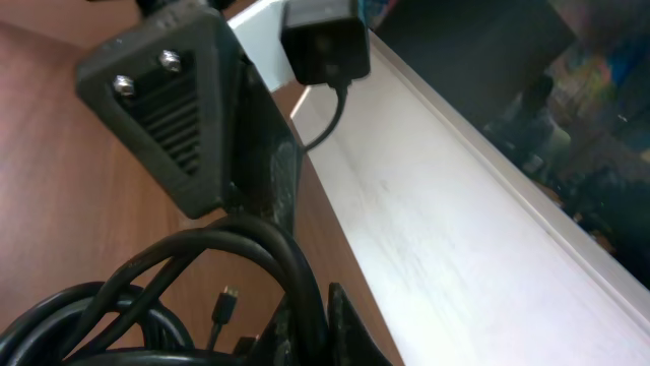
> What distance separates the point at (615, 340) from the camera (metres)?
From the viewpoint of this photo, the point at (615, 340) is 0.409 meters away.
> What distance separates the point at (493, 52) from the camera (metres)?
From the viewpoint of this photo, the point at (493, 52) is 1.204 meters away.
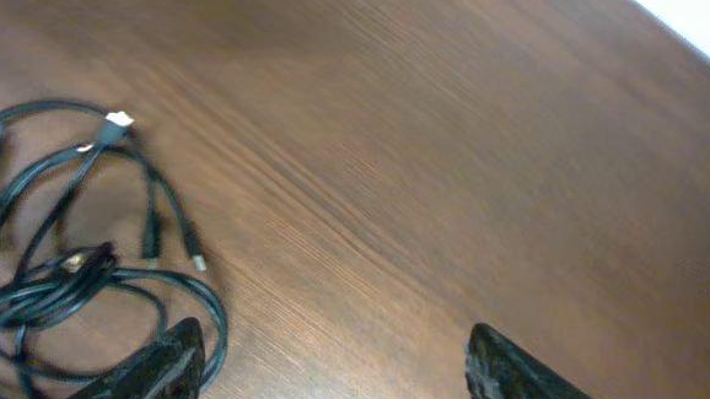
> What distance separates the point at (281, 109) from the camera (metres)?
From the viewpoint of this photo, the point at (281, 109) is 0.352 meters away.
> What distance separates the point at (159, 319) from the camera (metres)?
From the viewpoint of this photo, the point at (159, 319) is 0.303 meters away.
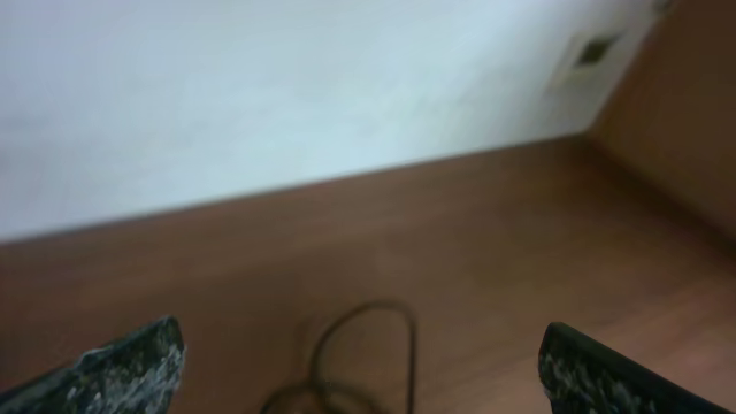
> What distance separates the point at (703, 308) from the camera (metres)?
From the viewpoint of this photo, the point at (703, 308) is 0.591 meters away.
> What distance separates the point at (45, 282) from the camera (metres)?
From the viewpoint of this photo, the point at (45, 282) is 0.472 meters away.
